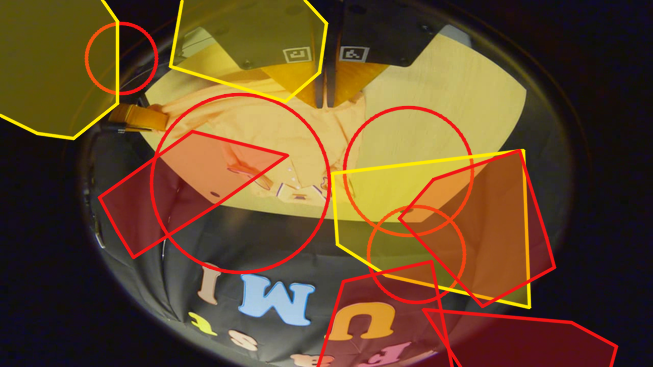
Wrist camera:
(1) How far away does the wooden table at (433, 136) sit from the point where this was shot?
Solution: Its depth is about 0.287 metres.
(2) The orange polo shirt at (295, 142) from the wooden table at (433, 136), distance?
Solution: Just about 0.309 metres.
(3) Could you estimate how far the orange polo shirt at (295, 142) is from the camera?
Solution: Maybe 0.356 metres.
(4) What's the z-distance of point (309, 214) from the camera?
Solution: Depth: 0.767 metres.
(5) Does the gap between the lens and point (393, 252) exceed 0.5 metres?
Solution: Yes
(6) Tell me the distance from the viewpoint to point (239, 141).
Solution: About 0.359 metres from the camera.
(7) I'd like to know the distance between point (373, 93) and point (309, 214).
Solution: approx 0.661 metres
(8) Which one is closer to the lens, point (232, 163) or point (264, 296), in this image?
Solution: Point (232, 163) is nearer.
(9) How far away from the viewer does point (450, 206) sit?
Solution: It's 0.816 metres away.
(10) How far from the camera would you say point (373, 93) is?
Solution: That's 0.230 metres.
